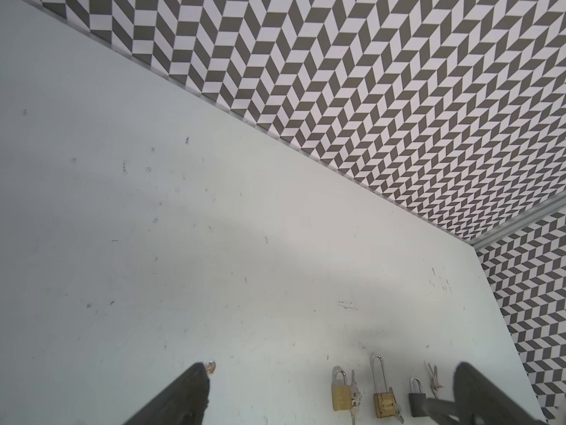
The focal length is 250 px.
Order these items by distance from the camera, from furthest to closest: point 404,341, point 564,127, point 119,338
point 564,127
point 404,341
point 119,338

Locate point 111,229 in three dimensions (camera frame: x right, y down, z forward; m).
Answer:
(-0.169, 0.019, 0.285)

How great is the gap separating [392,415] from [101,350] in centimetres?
33.4

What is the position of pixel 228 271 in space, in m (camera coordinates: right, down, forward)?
(-0.063, 0.070, 0.313)

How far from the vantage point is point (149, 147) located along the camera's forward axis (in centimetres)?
36.4

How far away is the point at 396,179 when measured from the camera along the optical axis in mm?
600

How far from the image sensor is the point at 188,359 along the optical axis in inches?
9.71

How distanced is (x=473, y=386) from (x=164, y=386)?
249 mm

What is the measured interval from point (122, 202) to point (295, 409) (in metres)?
0.283

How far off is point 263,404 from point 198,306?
0.116 meters

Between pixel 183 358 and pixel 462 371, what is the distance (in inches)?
9.61

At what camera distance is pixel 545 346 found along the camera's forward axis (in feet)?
1.740

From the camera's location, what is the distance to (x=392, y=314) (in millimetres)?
403

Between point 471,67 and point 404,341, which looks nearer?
point 404,341

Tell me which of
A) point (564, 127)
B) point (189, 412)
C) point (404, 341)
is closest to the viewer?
point (189, 412)

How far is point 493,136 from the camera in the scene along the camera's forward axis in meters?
0.487

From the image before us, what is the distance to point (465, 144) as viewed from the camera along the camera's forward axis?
0.510 meters

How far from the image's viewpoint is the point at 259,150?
0.466m

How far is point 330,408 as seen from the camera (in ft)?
0.894

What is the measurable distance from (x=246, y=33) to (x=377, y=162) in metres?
0.345

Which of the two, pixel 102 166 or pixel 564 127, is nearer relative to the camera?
pixel 102 166

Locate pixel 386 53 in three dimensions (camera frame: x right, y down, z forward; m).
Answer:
(0.178, -0.249, 0.413)

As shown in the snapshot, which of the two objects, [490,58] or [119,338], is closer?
[119,338]
